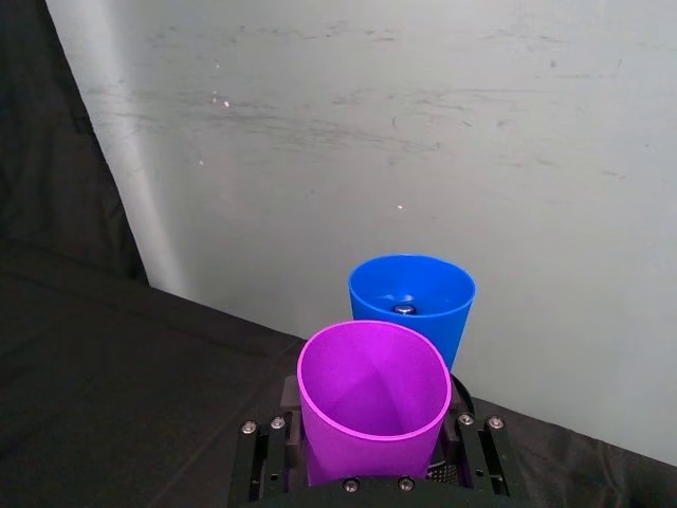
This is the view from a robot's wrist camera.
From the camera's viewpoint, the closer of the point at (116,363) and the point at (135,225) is the point at (116,363).
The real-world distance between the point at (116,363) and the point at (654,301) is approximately 637 mm.
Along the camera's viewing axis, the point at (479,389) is 728 mm out.
